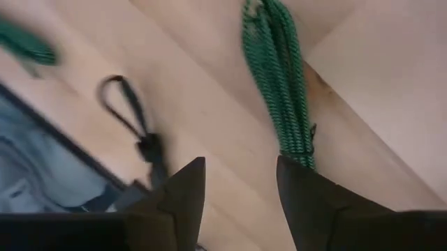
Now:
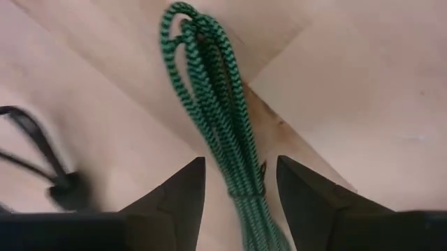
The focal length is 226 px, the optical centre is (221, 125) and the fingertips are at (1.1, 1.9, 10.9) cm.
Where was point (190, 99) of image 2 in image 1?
[260, 72]
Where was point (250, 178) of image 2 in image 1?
[301, 139]
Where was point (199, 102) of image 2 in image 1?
[267, 74]
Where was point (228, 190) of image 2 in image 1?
[281, 148]
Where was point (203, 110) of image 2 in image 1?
[270, 81]
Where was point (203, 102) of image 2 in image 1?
[270, 73]
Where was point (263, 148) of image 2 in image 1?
[314, 113]
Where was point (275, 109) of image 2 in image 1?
[326, 79]
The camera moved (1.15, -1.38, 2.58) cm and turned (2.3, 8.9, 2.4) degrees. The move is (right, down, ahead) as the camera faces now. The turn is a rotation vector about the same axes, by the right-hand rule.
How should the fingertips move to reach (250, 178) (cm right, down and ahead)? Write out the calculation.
Same point in image 1: (301, 139)
Lens distortion: small
With the camera's turn undone = (301, 139) rotated by (-2.3, -8.9, -2.4) degrees = (264, 145)
Parallax in y = 145 - 178 = -33 px
Pixels from centre = 145 - 125 = 20 px
Depth = (focal length × move down - pixels from centre × move ahead) / parallax = (226 × (-1.38) - 20 × 2.58) / (-33) = (-311.88 - 51.6) / (-33) = -363.48 / (-33) = 11.0 cm
Right of the camera = (x - centre x) × depth / focal length = (250 - 221) × 11.0 / 226 = 1.4 cm
Down from the camera = (y - centre y) × depth / focal length = (178 - 125) × 11.0 / 226 = 2.6 cm
Offset = (right, down, depth) - fingertips = (1.4, 2.6, 11.0) - (1.1, 1.9, 10.9) = (0.3, 0.7, 0.1) cm
Between the fingers? yes
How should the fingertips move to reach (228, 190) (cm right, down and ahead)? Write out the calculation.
Same point in image 1: (281, 148)
Lens distortion: small
With the camera's turn undone = (281, 148) rotated by (-2.3, -8.9, -2.4) degrees = (246, 155)
Parallax in y = 155 - 190 = -35 px
Pixels from centre = 155 - 125 = 30 px
Depth = (focal length × move down - pixels from centre × move ahead) / parallax = (226 × (-1.38) - 30 × 2.58) / (-35) = (-311.88 - 77.4) / (-35) = -389.28 / (-35) = 11.1 cm
Right of the camera = (x - centre x) × depth / focal length = (228 - 221) × 11.1 / 226 = 0.3 cm
Down from the camera = (y - centre y) × depth / focal length = (190 - 125) × 11.1 / 226 = 3.2 cm
Offset = (right, down, depth) - fingertips = (0.3, 3.2, 11.1) - (1.1, 1.9, 10.9) = (-0.8, 1.3, 0.2) cm
Between the fingers? maybe
